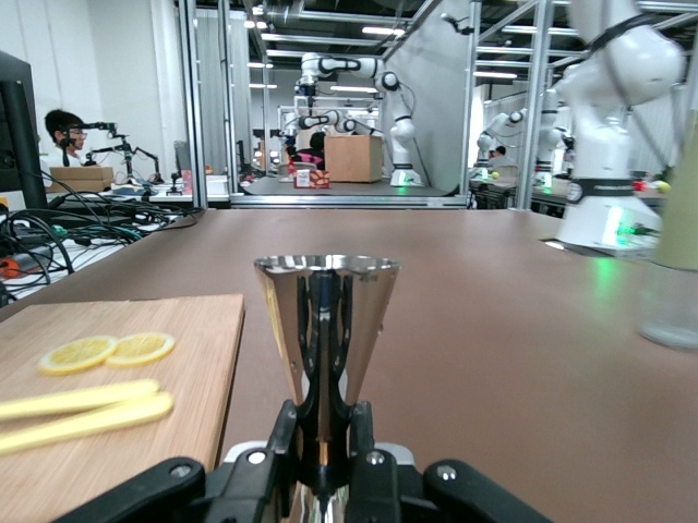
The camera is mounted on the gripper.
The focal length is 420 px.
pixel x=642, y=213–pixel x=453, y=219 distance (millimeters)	537
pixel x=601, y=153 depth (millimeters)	843
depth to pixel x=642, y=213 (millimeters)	867
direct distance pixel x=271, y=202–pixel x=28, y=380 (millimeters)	1756
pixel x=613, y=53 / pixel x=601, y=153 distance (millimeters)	186
